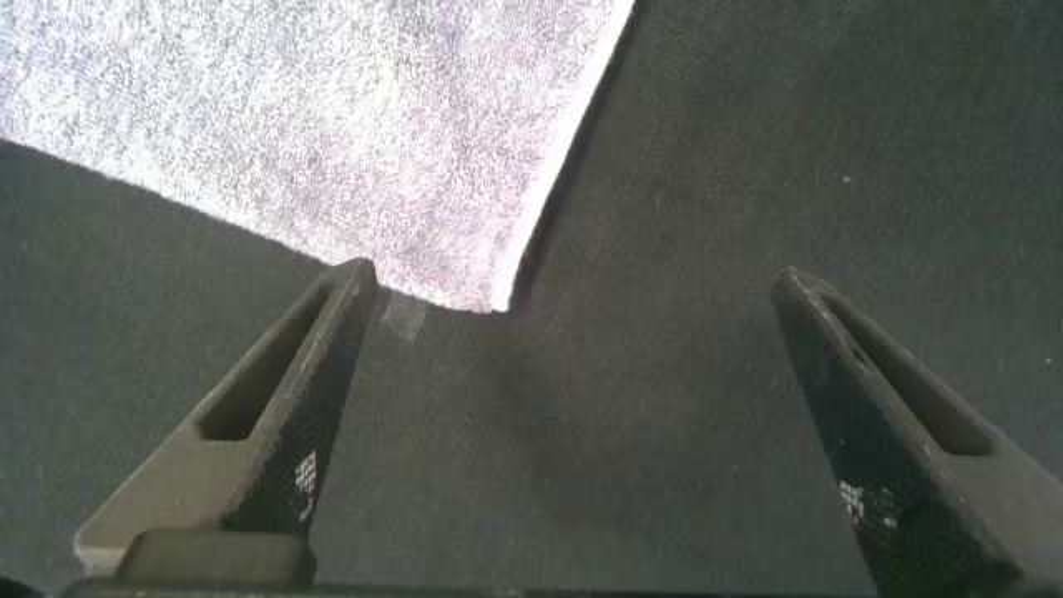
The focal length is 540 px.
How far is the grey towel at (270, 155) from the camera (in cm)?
17.6
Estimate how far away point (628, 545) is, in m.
0.228
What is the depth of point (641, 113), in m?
0.182
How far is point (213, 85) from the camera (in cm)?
17.0
